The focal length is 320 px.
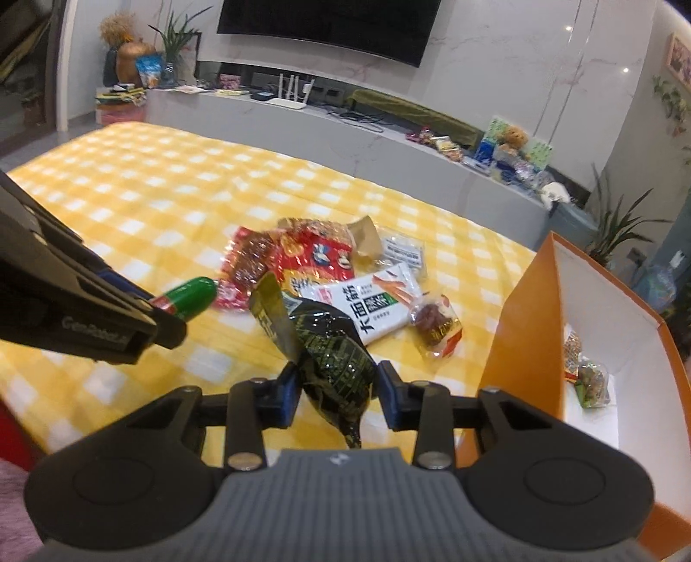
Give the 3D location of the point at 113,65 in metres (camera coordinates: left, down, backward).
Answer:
(1.604, -1.593, -1.421)

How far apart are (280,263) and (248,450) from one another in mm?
220

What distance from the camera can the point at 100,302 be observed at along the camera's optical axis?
0.292 feet

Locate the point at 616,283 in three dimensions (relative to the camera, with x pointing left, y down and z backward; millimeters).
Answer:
(-323, -9, -276)

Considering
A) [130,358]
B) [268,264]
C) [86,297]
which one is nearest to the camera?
[86,297]

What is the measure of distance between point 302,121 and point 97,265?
153.7cm

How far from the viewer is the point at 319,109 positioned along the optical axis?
1503 millimetres

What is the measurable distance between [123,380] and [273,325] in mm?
141

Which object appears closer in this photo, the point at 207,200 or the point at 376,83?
the point at 207,200

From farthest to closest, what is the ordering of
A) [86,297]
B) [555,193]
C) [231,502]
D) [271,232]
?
[555,193] → [271,232] → [86,297] → [231,502]

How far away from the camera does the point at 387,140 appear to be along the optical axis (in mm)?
1384

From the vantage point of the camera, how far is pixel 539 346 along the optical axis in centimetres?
17.6

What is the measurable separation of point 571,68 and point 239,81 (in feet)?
6.263

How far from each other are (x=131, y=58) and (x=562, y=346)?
2474 mm

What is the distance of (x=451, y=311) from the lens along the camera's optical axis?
28.3cm

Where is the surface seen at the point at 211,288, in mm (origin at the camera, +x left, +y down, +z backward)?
(76, -2, -180)

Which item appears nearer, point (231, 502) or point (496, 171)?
point (231, 502)

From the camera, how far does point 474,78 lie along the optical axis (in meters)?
1.279

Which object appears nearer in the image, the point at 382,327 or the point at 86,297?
the point at 86,297

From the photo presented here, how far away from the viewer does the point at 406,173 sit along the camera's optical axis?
1.454 m

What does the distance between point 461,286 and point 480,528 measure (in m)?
0.364

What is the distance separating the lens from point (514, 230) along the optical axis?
1.430 metres

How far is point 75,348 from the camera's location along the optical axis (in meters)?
0.081
